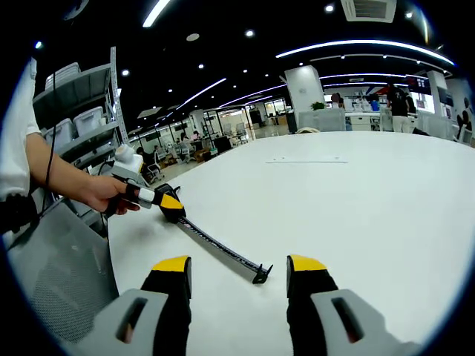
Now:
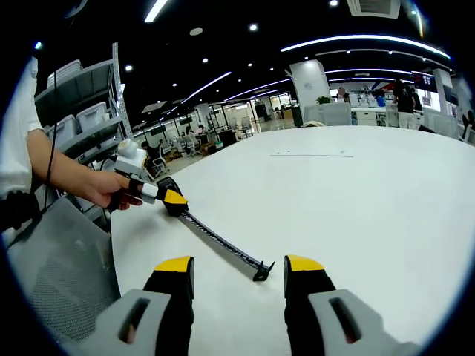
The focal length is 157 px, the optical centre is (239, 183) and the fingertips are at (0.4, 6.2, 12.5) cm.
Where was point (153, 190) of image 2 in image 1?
[149, 194]
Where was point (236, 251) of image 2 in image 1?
[235, 255]
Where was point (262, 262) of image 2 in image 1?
[261, 266]
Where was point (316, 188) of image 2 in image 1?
[312, 194]
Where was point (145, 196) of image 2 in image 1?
[141, 201]
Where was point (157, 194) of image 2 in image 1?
[154, 199]
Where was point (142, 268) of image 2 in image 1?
[141, 273]
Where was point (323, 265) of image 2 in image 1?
[325, 265]
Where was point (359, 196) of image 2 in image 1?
[355, 200]
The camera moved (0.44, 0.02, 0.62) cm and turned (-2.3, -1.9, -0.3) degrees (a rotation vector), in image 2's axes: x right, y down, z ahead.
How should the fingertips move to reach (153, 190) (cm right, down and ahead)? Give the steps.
Match in image 1: (149, 194)
Lens distortion: too large to triangulate
Depth by eye: about 28.4 cm
Right of the camera: about -17.5 cm
Down from the camera: about 1.4 cm
From the fingertips = (right, down, depth) - fingertips = (-17.5, 1.4, 28.4) - (0.4, 6.2, 12.5) = (-17.9, -4.8, 15.9) cm
Between the fingers? no
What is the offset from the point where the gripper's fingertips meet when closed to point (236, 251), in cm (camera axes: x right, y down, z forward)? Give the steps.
Match in image 1: (235, 255)
Lens distortion: small
Corrected for the turn = (235, 255) rotated by (2.3, 1.9, 0.3) degrees = (240, 247)
Shift in x = 240 - 236 = 4 px, too small to triangulate
Depth by eye: about 19.2 cm
Right of the camera: about -0.4 cm
Down from the camera: about 8.9 cm
From the fingertips = (right, down, depth) - fingertips = (-0.4, 8.9, 19.2) - (0.4, 6.2, 12.5) = (-0.8, 2.7, 6.7) cm
Between the fingers? no
